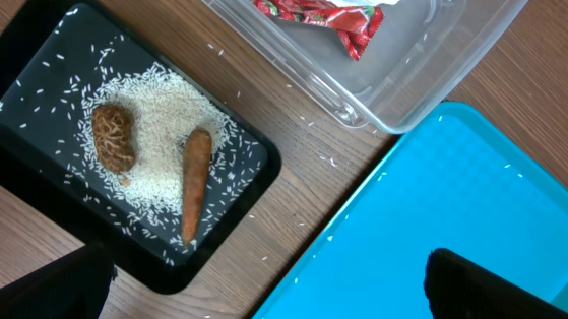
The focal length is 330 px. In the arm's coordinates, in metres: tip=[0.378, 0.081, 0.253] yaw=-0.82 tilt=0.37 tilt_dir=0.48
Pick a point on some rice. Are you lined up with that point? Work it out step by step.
Rice: at (170, 108)
Going straight down, the gripper lands at: (243, 152)
Gap right in the image ≈ -0.074 m
Gap up in the image ≈ 0.046 m
Image right, in the arm's axes = (cos(yaw), sin(yaw)) = (cos(-0.82), sin(-0.82)) = (0.682, -0.731)
Image up, in the arm's axes = (-sin(yaw), cos(yaw)) = (0.731, 0.682)
Move = gap right × image right + gap up × image up = -0.074 × (0.682, -0.731) + 0.046 × (0.731, 0.682) = (-0.017, 0.085) m
Target = tip + move = (0.378, 0.081) + (-0.017, 0.085) = (0.361, 0.166) m
Distance to move = √((-0.017)² + 0.085²) = 0.087 m
Lined up (within 0.02 m)? 0.087 ≥ 0.02, so no
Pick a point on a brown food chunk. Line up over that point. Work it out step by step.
Brown food chunk: at (111, 117)
Going straight down, the gripper lands at: (243, 152)
Gap right in the image ≈ -0.124 m
Gap up in the image ≈ 0.037 m
Image right, in the arm's axes = (cos(yaw), sin(yaw)) = (cos(-0.82), sin(-0.82)) = (0.682, -0.731)
Image up, in the arm's axes = (-sin(yaw), cos(yaw)) = (0.731, 0.682)
Move = gap right × image right + gap up × image up = -0.124 × (0.682, -0.731) + 0.037 × (0.731, 0.682) = (-0.058, 0.116) m
Target = tip + move = (0.378, 0.081) + (-0.058, 0.116) = (0.320, 0.197) m
Distance to move = √((-0.058)² + 0.116²) = 0.130 m
Lined up to begin with (within 0.02 m)? 0.130 ≥ 0.02, so no
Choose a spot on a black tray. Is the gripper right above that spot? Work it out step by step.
Black tray: at (61, 22)
Going straight down, the gripper lands at: (243, 152)
Gap right in the image ≈ -0.176 m
Gap up in the image ≈ 0.127 m
Image right, in the arm's axes = (cos(yaw), sin(yaw)) = (cos(-0.82), sin(-0.82)) = (0.682, -0.731)
Image up, in the arm's axes = (-sin(yaw), cos(yaw)) = (0.731, 0.682)
Move = gap right × image right + gap up × image up = -0.176 × (0.682, -0.731) + 0.127 × (0.731, 0.682) = (-0.027, 0.215) m
Target = tip + move = (0.378, 0.081) + (-0.027, 0.215) = (0.351, 0.296) m
Distance to move = √((-0.027)² + 0.215²) = 0.217 m
Lined up (within 0.02 m)? 0.217 ≥ 0.02, so no
